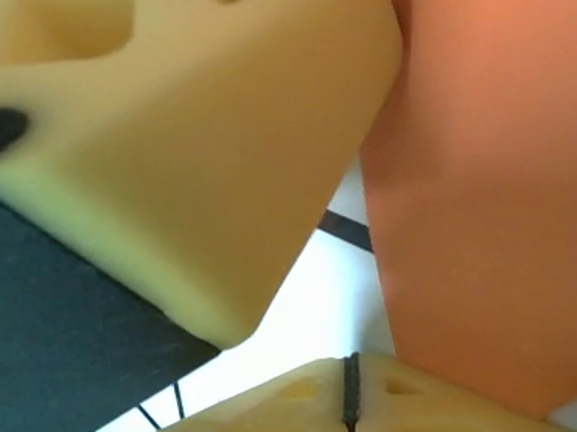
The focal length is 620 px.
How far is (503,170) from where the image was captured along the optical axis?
0.06 meters

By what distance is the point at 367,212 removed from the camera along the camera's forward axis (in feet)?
0.26

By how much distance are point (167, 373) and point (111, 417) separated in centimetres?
1.2

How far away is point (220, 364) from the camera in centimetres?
14.1

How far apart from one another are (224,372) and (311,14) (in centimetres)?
10.4

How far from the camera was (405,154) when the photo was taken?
0.231 ft

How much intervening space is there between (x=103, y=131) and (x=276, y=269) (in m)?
0.03

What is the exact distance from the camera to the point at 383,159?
73 mm

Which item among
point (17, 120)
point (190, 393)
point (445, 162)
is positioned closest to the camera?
point (17, 120)

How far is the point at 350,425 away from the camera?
0.07 metres

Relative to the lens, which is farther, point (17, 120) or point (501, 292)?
point (501, 292)

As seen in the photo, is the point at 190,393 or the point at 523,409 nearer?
the point at 523,409

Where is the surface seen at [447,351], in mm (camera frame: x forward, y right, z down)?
(77, 20, 17)

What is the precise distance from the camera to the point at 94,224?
0.05 m

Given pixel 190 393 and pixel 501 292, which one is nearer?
pixel 501 292

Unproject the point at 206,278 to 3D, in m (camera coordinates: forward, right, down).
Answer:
(0.056, -0.007, 0.005)

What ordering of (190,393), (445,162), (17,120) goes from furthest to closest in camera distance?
(190,393), (445,162), (17,120)

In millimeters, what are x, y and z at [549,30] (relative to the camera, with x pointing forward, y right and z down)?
(52, 23, -17)

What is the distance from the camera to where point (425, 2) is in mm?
60

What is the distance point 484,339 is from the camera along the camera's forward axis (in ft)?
0.23

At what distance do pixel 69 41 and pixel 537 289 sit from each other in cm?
5.2

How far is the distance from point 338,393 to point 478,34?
0.05m

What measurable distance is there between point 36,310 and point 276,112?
26 millimetres
